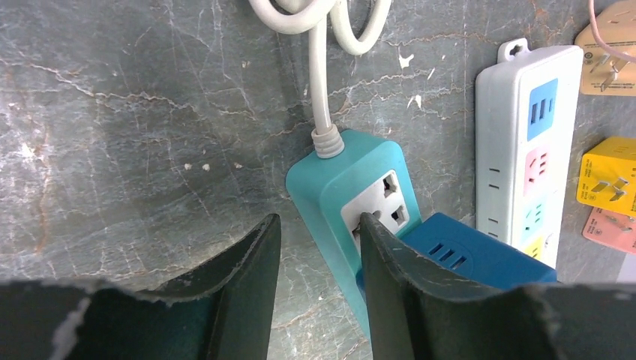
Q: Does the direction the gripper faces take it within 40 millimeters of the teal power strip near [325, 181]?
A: Yes
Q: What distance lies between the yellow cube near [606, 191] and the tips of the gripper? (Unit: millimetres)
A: 343 millimeters
